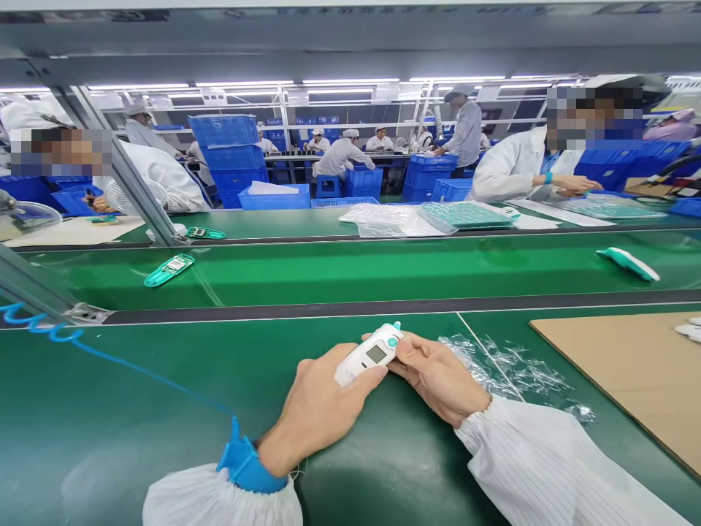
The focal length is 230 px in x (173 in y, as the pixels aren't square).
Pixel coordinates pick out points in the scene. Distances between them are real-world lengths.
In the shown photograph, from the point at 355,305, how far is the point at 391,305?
64mm

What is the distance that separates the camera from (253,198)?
5.183 feet

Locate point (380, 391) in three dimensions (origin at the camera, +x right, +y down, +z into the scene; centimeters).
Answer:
(3.6, 21.3, 29.0)

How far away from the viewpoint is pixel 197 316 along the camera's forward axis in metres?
0.384

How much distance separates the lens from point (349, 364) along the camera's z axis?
25.7cm

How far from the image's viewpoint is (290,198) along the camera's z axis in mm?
1537

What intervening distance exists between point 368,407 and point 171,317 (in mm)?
373

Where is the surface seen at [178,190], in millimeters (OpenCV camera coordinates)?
(-654, -366, 796)

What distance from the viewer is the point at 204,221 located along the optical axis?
91.0cm

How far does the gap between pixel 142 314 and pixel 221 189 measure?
8.638 feet

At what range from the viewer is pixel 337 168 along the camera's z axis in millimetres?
2913

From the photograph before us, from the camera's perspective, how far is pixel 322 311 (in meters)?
0.405

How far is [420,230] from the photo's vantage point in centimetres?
74.2

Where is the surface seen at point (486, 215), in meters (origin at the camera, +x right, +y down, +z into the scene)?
(0.441, -0.205, 0.791)

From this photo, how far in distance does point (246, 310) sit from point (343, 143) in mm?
3011

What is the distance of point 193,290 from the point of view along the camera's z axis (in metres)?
0.759

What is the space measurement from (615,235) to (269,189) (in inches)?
84.18
